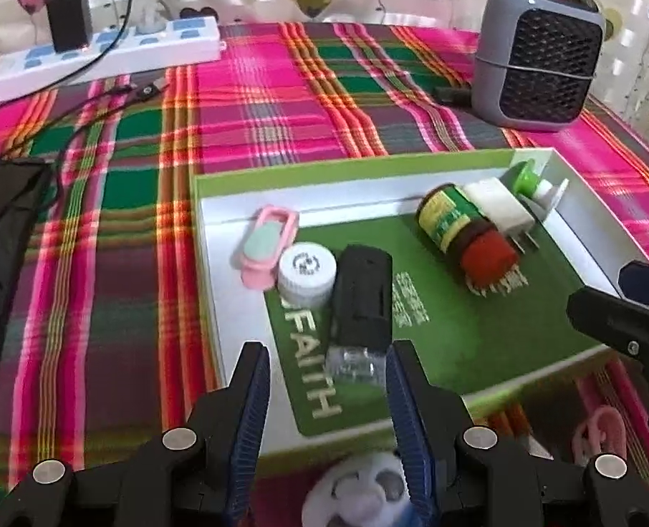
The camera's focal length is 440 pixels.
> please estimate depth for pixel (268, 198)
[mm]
239 mm from the camera.
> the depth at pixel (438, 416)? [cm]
That's 9 cm.
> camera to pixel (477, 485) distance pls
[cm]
7 cm.
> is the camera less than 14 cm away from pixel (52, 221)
no
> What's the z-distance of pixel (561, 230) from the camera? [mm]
Depth: 267 mm.
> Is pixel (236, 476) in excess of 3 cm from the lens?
yes
